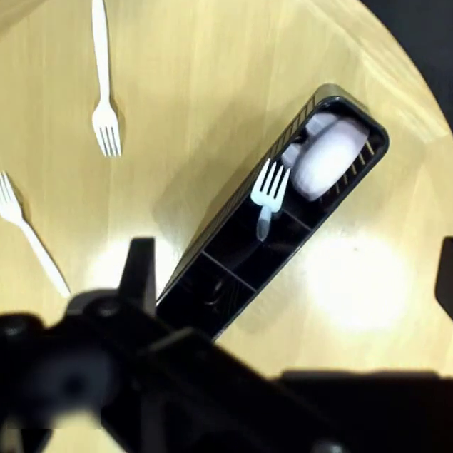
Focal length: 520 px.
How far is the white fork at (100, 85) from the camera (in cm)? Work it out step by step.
Real size ≈ 14.5 cm
Opposite edges: (91, 5), (109, 156)
Size in the image = √((109 - 91)² + (156 - 5)²) = 152 px
Depth = focal length × real size / size in the image = 520 × 14.5 / 152 = 49.6 cm
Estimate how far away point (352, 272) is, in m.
0.532
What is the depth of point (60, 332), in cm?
11.5
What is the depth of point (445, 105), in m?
0.970
